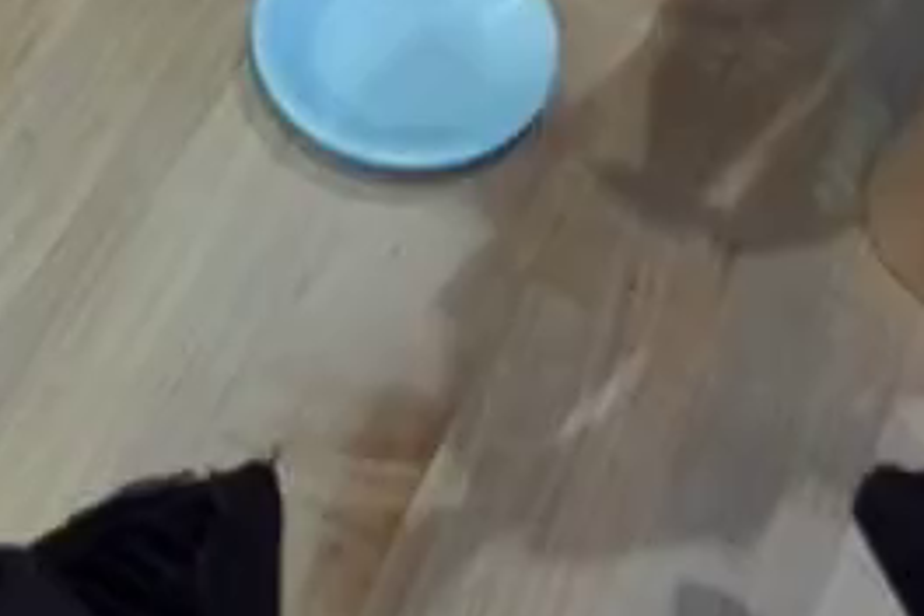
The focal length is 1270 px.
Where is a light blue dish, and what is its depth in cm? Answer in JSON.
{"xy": [407, 26], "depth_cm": 33.9}
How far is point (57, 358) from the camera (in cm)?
30.1
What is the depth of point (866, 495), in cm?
22.0
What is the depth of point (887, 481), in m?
0.217
